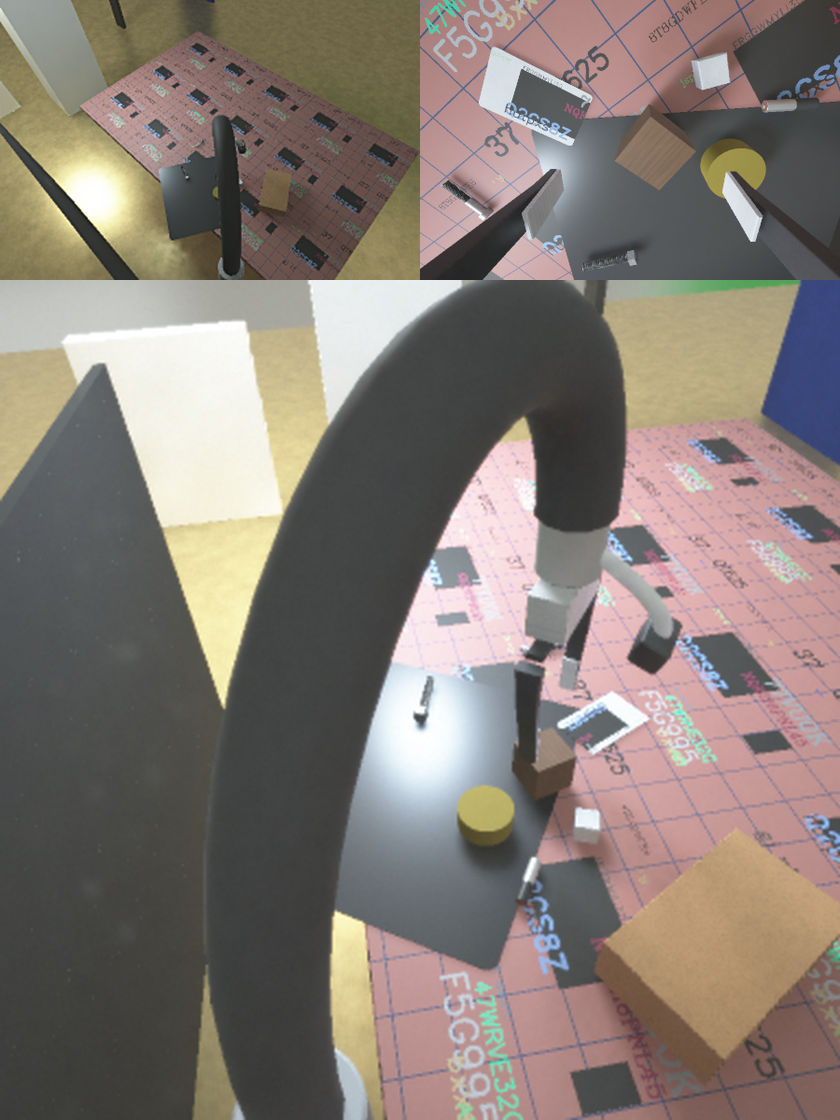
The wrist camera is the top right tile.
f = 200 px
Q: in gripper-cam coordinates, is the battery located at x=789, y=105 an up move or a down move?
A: Up.
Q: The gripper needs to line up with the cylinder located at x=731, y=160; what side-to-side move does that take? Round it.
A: Right: 3in.
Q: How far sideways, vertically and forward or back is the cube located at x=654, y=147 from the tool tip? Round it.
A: Right: 0in, up: 0in, forward: 1in.
